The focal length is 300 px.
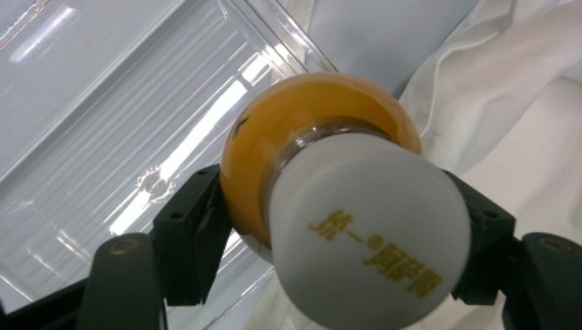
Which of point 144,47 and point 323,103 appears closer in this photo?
point 323,103

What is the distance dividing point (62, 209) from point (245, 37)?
0.179 metres

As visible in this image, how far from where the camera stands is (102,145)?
0.208m

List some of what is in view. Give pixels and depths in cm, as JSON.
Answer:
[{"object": "orange bottle", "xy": [343, 206], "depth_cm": 5.3}]

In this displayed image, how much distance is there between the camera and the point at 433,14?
8.32 inches

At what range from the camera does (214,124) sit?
211 mm

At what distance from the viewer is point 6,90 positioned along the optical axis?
198 millimetres

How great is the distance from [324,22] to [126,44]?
0.136 meters

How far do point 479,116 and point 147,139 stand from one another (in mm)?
206

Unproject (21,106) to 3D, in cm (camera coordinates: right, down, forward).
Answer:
(-18.3, -4.0, 20.0)

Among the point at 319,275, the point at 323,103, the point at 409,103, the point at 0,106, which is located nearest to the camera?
the point at 319,275

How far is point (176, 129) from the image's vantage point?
0.210 m

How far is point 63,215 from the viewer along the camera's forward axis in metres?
0.213

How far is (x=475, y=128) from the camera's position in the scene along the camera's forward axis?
5.95 inches

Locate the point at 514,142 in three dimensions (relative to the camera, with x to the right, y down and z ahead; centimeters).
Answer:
(17.0, -1.8, 22.5)

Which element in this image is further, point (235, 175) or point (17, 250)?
point (17, 250)

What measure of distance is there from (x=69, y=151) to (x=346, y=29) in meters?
0.213

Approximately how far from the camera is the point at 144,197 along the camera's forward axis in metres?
0.215
